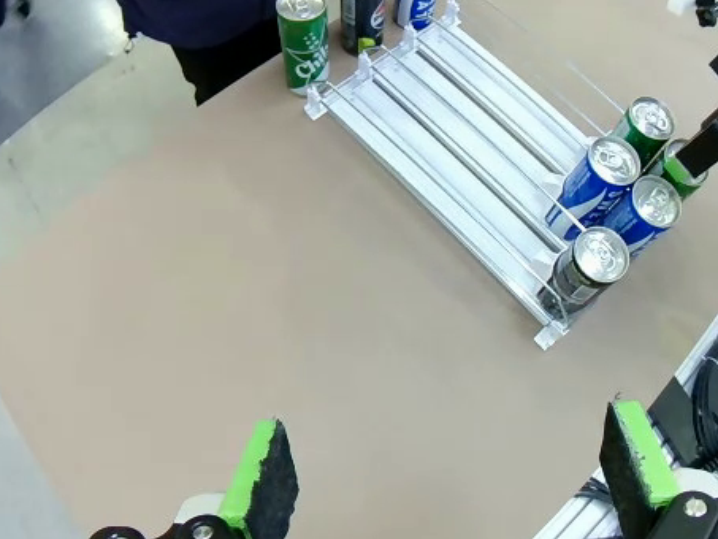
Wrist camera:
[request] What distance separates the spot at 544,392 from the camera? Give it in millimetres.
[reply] 550 millimetres
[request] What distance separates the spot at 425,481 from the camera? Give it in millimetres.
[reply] 521 millimetres
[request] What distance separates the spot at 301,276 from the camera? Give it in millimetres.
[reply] 586 millimetres
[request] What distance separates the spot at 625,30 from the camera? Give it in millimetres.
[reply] 722 millimetres
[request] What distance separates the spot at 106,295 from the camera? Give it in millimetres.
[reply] 574 millimetres
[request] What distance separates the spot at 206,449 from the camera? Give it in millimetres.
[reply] 526 millimetres
